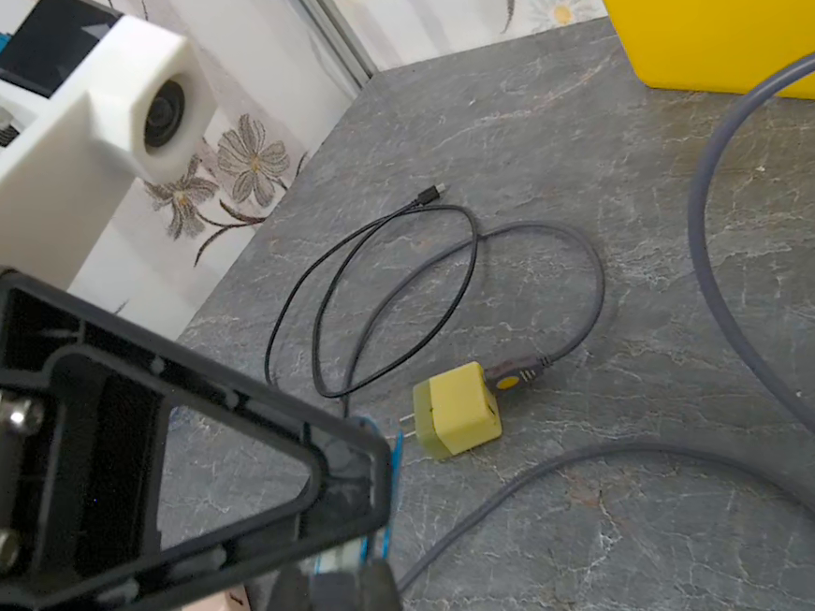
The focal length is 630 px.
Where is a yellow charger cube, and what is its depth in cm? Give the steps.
Pixel: (451, 400)
Opposite edges: (416, 428), (493, 395)
Span in the image = sqrt((493 - 416)**2 + (428 - 395)**2) = 84 px
Physical span ~ 4.8 cm
Distance from the camera = focal length * physical span / span in the image = 630 * 4.8 / 84 = 36.0 cm
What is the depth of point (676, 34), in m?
0.423
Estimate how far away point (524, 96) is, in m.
0.587
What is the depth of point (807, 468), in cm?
26.4
